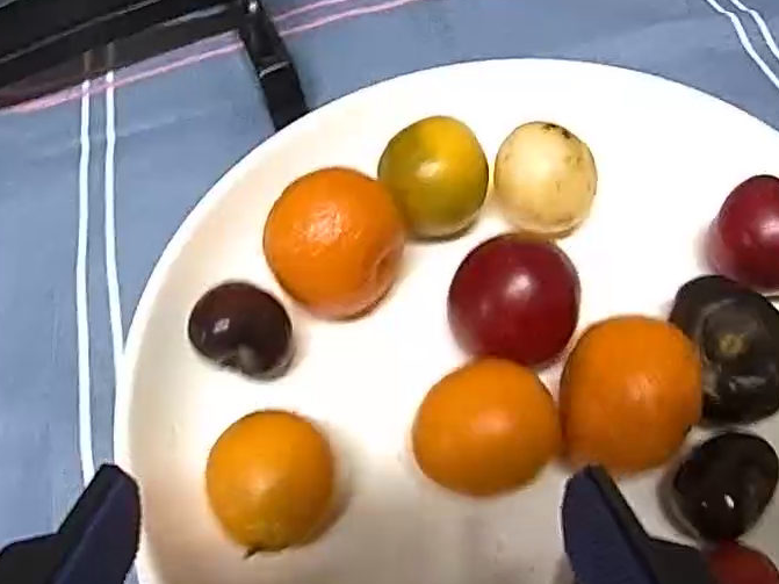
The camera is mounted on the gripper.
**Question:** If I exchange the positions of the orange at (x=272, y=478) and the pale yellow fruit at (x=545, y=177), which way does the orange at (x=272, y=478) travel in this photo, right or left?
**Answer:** right

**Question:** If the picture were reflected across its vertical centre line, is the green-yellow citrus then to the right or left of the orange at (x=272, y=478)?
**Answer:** left

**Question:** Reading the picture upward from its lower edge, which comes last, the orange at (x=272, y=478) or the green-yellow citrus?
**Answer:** the green-yellow citrus

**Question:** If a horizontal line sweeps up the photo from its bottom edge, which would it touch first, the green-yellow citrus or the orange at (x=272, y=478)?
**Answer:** the orange

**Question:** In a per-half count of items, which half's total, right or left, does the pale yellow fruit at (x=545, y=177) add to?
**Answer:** right

